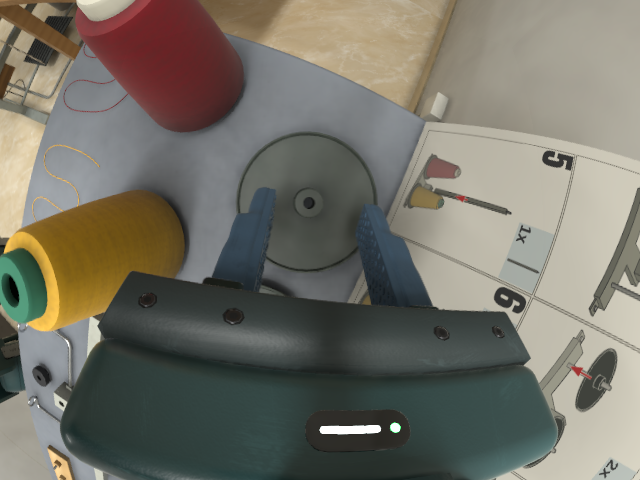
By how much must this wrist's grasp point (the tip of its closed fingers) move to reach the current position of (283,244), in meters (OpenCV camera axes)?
(-0.028, 0.019, 0.078)

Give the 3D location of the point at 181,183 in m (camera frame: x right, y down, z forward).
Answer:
(-0.120, -0.049, 0.224)

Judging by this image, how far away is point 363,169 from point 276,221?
8.3cm

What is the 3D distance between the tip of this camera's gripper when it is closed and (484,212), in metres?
0.120

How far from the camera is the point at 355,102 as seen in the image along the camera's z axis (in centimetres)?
23.1

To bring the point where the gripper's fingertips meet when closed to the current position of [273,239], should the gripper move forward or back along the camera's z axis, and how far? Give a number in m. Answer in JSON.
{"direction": "forward", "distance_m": 0.077}

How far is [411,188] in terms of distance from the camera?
23.1cm

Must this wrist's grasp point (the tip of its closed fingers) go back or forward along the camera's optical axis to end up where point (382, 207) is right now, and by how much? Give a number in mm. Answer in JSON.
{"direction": "forward", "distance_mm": 95}

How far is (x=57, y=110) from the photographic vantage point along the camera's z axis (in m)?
0.191

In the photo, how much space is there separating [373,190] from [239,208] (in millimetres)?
111

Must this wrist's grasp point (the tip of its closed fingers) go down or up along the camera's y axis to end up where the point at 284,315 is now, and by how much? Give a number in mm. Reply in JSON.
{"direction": "down", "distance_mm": 32}

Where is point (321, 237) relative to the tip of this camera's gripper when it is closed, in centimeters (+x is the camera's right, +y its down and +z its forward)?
(0.3, 1.3, 8.1)

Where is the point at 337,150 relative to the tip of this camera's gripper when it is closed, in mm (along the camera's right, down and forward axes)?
(16, -58, 72)

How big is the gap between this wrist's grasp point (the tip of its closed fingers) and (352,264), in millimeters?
111

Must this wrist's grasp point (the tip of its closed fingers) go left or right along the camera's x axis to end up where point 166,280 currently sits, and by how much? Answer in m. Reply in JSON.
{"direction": "left", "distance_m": 0.036}

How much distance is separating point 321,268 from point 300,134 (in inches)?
4.38

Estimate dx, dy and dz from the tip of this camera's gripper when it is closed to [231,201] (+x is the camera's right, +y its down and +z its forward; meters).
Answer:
(-0.074, -0.018, 0.080)

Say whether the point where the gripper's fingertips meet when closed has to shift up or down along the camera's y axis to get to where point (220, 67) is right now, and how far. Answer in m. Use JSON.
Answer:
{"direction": "up", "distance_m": 0.102}

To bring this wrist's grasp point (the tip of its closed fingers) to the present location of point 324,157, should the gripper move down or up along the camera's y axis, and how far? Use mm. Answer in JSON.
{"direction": "up", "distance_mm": 52}

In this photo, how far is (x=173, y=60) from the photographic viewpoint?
0.119 meters
